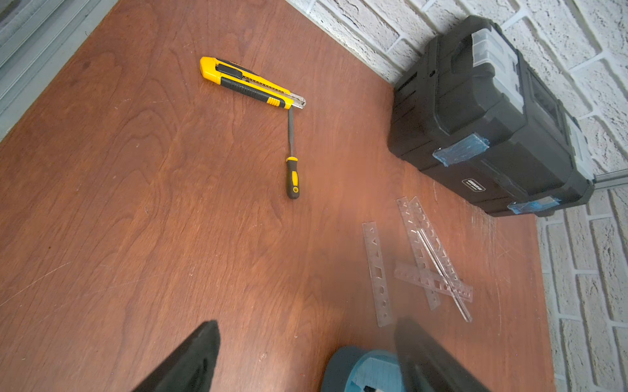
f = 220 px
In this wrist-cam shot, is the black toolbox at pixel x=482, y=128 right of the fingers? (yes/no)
Yes

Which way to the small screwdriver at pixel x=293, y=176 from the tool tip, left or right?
Aligning the TCP with the small screwdriver at pixel x=293, y=176 requires a shift to the left.

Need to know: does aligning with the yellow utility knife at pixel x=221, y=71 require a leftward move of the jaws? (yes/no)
Yes

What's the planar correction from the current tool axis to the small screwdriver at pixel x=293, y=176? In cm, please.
The sideways and vertical offset from the gripper's axis to the small screwdriver at pixel x=293, y=176 is 2.5 centimeters left and 3.2 centimeters down.

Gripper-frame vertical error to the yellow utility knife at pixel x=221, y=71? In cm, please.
The up/down move of the end effector in its own frame that lines it up with the yellow utility knife at pixel x=221, y=71 is 9.9 centimeters up.

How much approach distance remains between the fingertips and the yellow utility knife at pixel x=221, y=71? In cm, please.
The yellow utility knife at pixel x=221, y=71 lies ahead of the gripper tips, along the gripper axis, by 29.1 centimeters.

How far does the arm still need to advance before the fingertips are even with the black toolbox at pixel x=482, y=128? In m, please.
Along the gripper's pointing direction, the black toolbox at pixel x=482, y=128 lies ahead of the fingertips by 0.303 meters.

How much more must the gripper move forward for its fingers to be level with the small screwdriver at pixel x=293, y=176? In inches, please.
Only counting the approach direction, the small screwdriver at pixel x=293, y=176 is forward of the fingertip plane by 9.7 inches.

